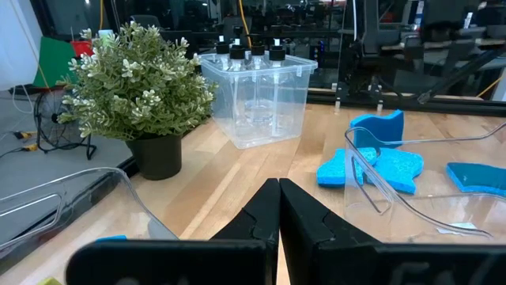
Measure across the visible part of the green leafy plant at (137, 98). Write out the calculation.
Actual size ≈ 14.6 cm
Opposite edges: (134, 139), (143, 27)
Size in pixels = √((143 - 134)² + (139 - 27)²) = 112 px
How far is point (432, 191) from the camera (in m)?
0.356
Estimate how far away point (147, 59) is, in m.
0.319
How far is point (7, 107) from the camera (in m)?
3.597
